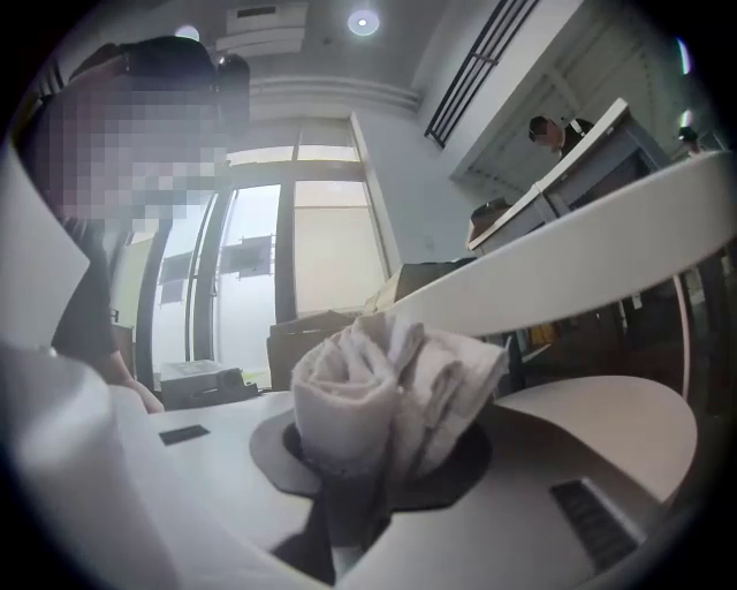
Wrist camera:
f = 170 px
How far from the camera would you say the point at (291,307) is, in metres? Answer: 1.438 metres
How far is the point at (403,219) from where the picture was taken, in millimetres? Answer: 1657 millimetres
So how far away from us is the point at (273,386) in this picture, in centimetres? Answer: 38.8 centimetres
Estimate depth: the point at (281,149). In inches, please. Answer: 78.2 inches
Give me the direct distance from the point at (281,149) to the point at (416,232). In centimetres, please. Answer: 241.8 centimetres
